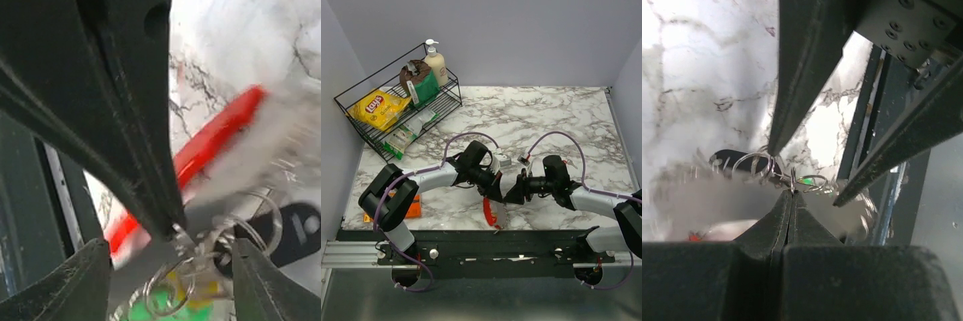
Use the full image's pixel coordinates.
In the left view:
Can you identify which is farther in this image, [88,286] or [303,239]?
[303,239]

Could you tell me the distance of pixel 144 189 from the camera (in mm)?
140

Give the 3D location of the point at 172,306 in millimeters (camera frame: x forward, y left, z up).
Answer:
(188, -5, -59)

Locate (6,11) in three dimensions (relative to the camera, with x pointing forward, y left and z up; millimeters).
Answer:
(83, 26, 25)

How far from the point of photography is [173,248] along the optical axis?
168mm

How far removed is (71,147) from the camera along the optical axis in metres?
0.150

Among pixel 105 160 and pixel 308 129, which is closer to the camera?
pixel 105 160

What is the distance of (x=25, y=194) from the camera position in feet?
1.130

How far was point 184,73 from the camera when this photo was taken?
10.17 inches

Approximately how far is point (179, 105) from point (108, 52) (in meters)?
0.150

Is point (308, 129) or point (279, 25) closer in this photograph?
point (308, 129)

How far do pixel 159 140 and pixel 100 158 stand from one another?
1.8 cm

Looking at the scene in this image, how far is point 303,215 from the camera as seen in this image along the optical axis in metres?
0.191

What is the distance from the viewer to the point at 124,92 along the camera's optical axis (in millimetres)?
117

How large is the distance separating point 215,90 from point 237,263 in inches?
4.94

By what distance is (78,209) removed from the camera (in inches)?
11.98

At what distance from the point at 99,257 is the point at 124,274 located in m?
0.051
